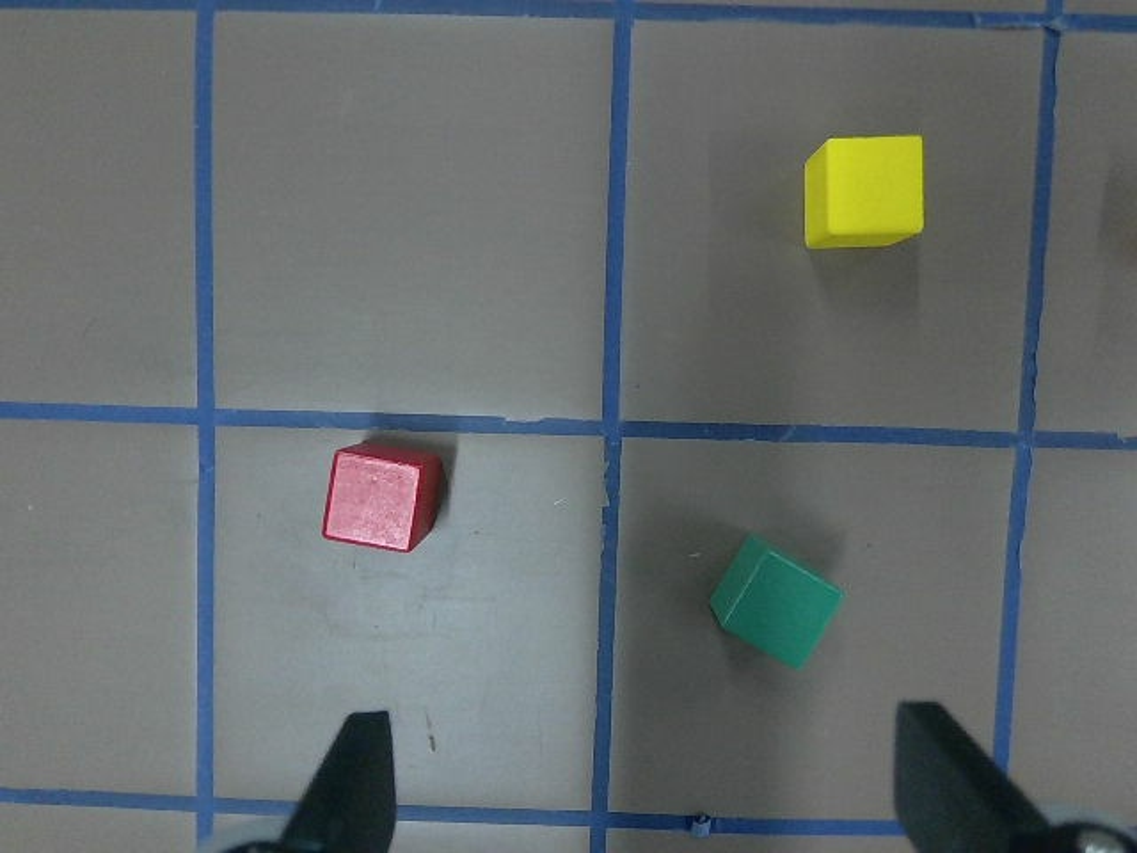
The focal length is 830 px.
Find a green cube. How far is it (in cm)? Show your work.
Location: (771, 603)
Edges: (725, 574), (822, 632)
Size in pixels = sqrt((822 - 725)**2 + (632 - 574)**2) = 113 px
Physical size ~ 6.2 cm
Distance from the camera = focal length * physical size / size in pixels = 830 * 6.2 / 113 = 45.5 cm
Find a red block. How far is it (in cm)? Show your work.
Location: (384, 487)
Edges: (375, 545), (390, 449)
Size in pixels = sqrt((390 - 375)**2 + (545 - 449)**2) = 97 px
Physical size ~ 5.2 cm
Distance from the camera = focal length * physical size / size in pixels = 830 * 5.2 / 97 = 44.5 cm
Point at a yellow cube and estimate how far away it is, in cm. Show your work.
Location: (862, 178)
Edges: (805, 191), (922, 191)
Size in pixels = 922 - 805 = 117 px
Physical size ~ 6.1 cm
Distance from the camera = focal length * physical size / size in pixels = 830 * 6.1 / 117 = 43.3 cm
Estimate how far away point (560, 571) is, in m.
0.499
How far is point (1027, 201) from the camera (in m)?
0.472
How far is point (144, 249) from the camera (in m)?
0.482
